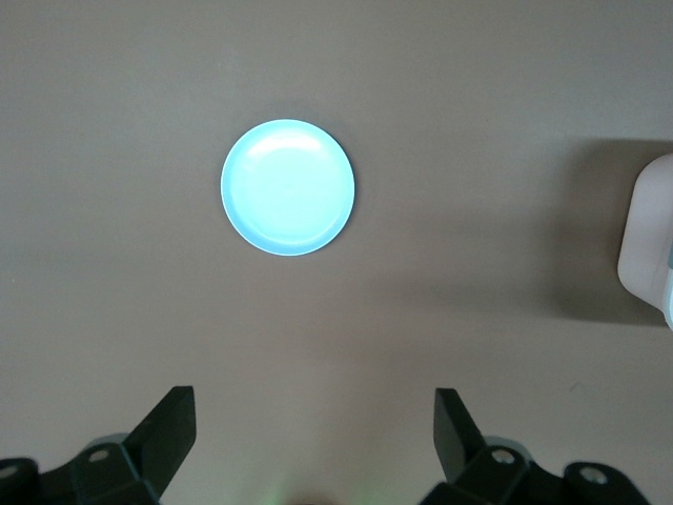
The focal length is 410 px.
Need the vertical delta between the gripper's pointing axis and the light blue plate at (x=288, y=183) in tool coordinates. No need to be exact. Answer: 13 centimetres up
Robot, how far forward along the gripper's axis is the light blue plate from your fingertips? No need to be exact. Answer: approximately 42 centimetres
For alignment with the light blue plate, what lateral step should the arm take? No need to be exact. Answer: 6 centimetres to the left
